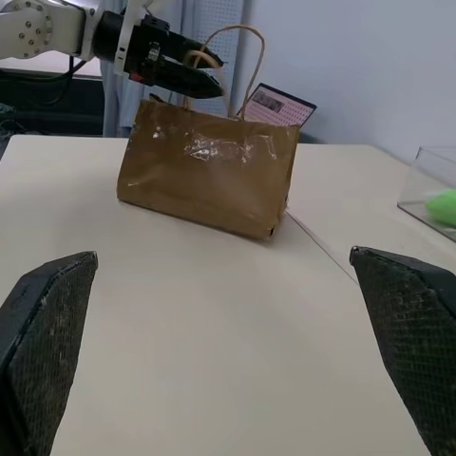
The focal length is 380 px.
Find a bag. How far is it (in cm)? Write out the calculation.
Location: (208, 170)
Endpoints: (137, 112), (294, 155)
Size in pixels = √((294 - 137)² + (155 - 112)²) = 163 px
Real size ≈ 19.0 cm
Distance = focal length × real size / size in pixels = 380 × 19.0 / 163 = 44.3 cm
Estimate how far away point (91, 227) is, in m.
0.41
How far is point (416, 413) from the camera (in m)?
0.07
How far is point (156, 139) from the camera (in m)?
0.45
